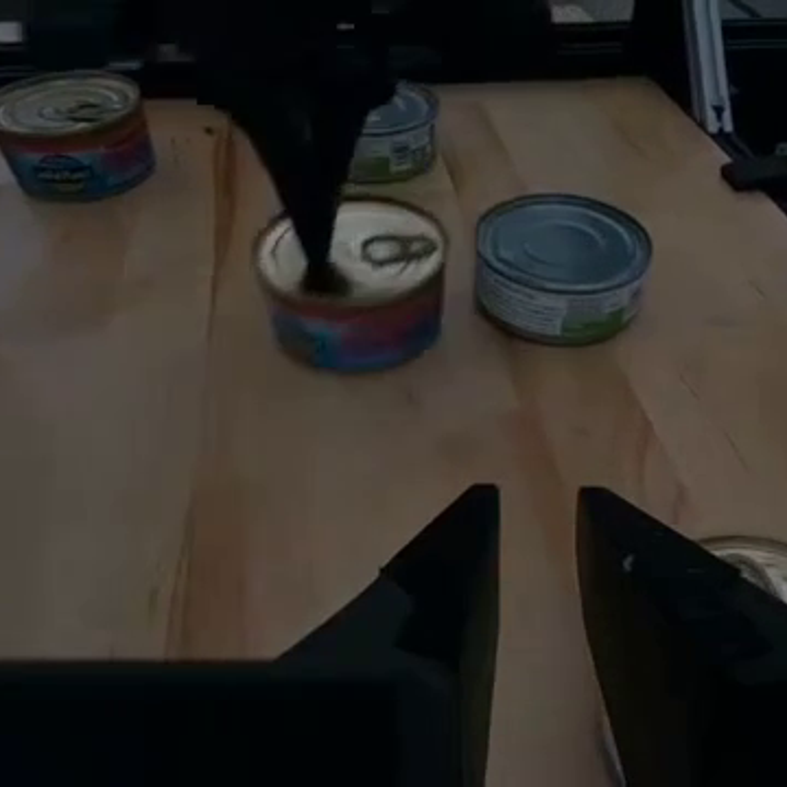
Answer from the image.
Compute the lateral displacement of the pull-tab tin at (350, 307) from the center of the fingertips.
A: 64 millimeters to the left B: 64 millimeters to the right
A
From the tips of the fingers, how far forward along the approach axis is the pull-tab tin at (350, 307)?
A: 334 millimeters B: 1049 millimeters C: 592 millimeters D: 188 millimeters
D
